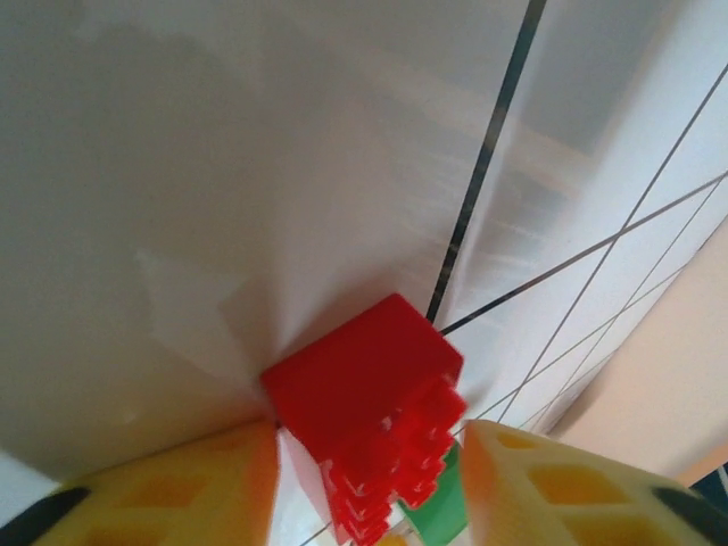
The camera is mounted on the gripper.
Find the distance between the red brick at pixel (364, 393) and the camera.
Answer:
Its depth is about 7.4 cm.
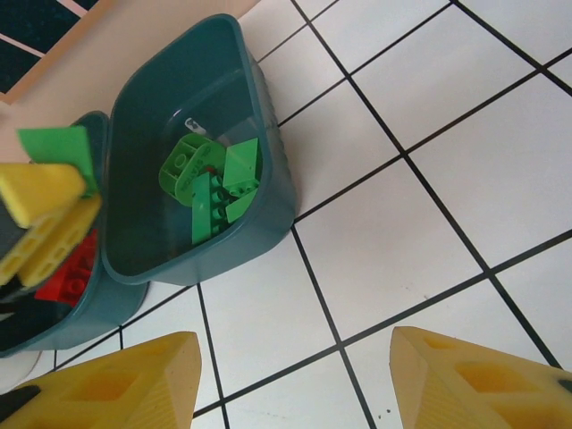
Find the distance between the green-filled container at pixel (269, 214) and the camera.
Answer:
Its depth is about 24.0 cm.
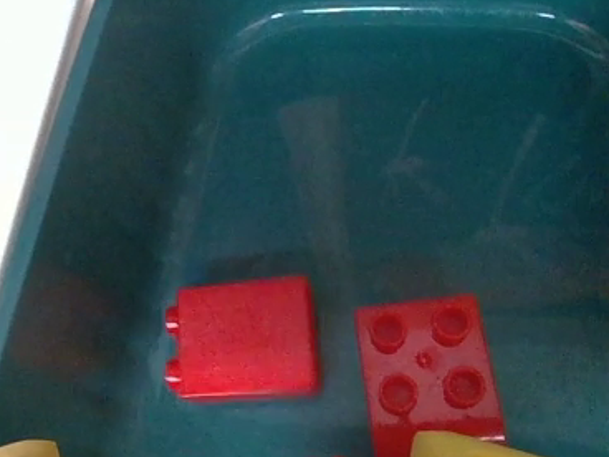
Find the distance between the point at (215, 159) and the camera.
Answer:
Its depth is about 22.0 cm.
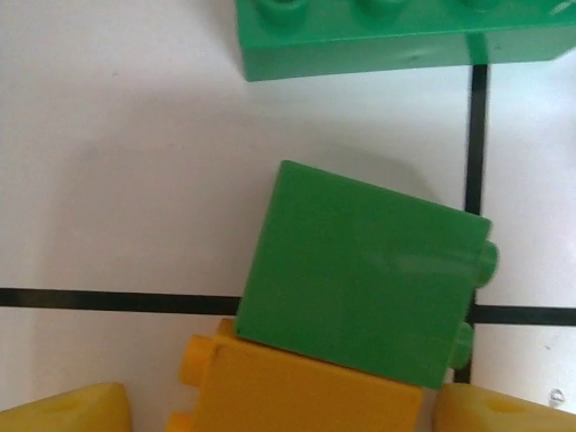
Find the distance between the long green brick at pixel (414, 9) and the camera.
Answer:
Its depth is about 7.4 cm.
